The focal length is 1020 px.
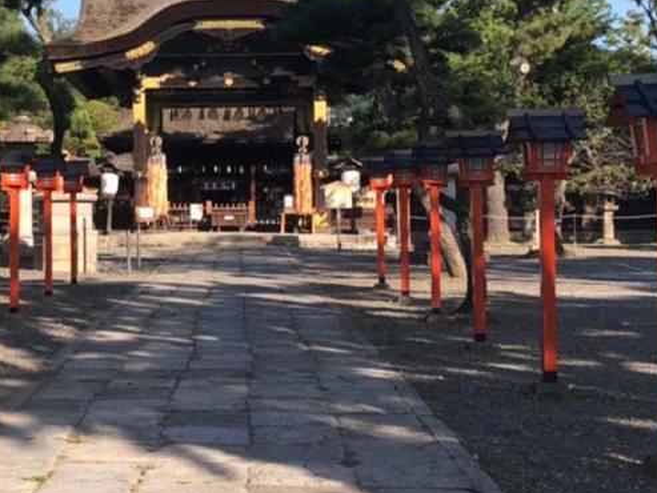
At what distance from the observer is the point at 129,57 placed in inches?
1026

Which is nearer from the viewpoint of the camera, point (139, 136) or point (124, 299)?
point (124, 299)

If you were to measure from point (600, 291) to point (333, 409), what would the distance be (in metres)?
9.32

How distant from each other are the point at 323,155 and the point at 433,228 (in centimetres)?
1525

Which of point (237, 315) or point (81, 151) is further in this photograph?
point (81, 151)

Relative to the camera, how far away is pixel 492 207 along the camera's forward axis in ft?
83.2

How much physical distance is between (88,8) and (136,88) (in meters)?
5.01

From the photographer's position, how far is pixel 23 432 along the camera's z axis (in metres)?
5.94

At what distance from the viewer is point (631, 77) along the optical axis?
221 inches

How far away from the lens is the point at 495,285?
52.0 ft

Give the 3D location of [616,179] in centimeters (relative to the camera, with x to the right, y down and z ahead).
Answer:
(708, -175, 2715)

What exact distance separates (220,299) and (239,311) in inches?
56.8

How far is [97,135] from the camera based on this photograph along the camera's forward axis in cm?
2982

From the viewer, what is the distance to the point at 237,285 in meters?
15.8

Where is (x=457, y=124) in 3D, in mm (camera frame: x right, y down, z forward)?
(1578, -1544, 13152)

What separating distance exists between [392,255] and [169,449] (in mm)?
17601

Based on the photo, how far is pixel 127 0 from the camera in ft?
102

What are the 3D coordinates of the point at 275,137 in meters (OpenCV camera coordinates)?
(-1.67, -3.37, 31.53)

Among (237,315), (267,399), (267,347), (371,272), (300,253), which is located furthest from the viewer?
(300,253)

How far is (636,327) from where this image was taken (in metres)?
11.4

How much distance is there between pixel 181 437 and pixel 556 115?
3970 mm

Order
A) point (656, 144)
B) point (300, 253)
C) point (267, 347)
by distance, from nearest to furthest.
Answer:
point (656, 144), point (267, 347), point (300, 253)

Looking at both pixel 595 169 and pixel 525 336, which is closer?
pixel 525 336
